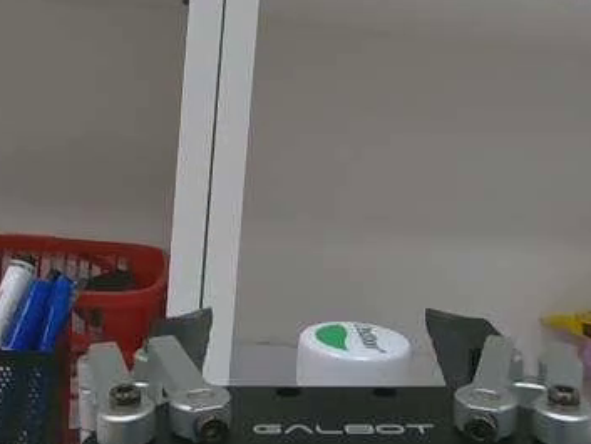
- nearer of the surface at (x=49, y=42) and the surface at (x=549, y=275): the surface at (x=49, y=42)
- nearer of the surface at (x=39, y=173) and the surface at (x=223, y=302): the surface at (x=223, y=302)
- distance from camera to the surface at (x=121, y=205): 23.2 inches
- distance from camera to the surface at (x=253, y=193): 24.2 inches
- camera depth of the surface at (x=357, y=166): 24.6 inches
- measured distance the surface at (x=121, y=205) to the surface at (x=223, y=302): 9.8 inches
